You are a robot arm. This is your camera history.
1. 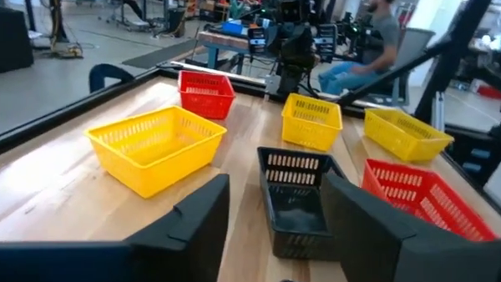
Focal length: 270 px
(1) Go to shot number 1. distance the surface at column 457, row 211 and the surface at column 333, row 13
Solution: Around 43.3 cm
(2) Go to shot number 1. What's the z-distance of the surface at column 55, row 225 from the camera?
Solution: Around 27.8 cm
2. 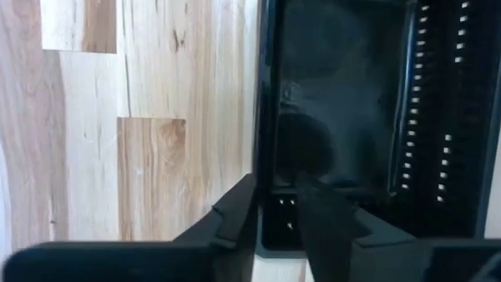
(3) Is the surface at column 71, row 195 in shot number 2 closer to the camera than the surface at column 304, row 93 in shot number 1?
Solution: Yep
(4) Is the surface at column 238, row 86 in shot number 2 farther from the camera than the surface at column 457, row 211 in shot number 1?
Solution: Nope
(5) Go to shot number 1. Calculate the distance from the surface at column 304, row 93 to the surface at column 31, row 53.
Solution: Around 342.3 cm
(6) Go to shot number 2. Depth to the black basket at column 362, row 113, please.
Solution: Around 17.7 cm
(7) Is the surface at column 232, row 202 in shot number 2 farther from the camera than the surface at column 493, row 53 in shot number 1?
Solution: Nope
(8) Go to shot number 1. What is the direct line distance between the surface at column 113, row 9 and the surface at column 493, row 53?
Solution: Around 533.8 cm
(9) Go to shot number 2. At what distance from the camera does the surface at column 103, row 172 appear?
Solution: Around 18.1 cm
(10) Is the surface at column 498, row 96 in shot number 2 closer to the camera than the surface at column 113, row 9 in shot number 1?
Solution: Yep
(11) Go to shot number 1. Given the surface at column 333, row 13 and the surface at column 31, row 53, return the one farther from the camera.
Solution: The surface at column 31, row 53
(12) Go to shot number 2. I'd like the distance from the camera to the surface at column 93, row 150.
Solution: Around 17.9 cm
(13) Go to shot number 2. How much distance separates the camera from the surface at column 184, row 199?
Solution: Around 18.8 cm
